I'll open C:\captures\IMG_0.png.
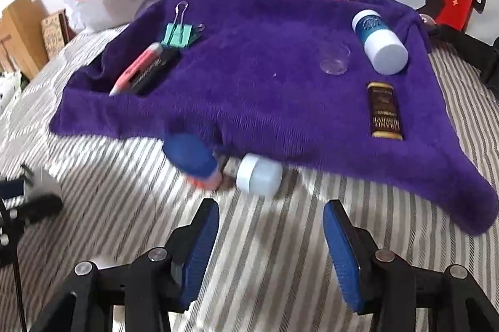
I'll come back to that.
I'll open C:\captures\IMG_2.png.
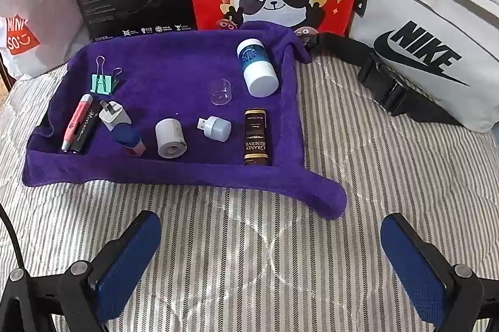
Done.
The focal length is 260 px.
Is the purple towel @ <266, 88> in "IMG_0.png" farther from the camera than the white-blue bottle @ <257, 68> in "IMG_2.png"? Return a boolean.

False

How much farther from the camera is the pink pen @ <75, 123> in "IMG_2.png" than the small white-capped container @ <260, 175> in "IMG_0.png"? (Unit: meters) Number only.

0.120

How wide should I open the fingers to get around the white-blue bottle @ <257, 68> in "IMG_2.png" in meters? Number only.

0.034

